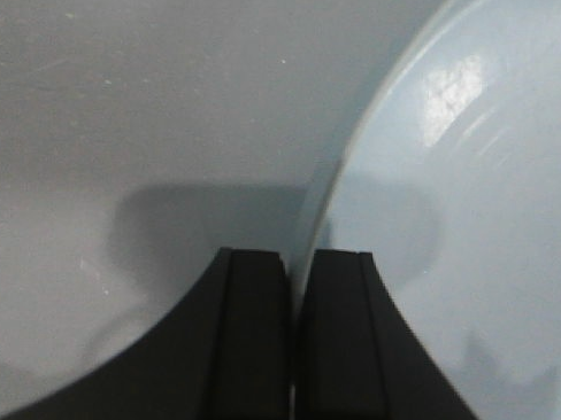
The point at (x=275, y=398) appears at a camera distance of 7.6cm.
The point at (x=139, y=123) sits 14.2cm from the camera.
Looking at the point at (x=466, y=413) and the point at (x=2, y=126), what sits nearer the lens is the point at (x=466, y=413).
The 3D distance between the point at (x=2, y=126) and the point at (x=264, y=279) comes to 7.5cm.
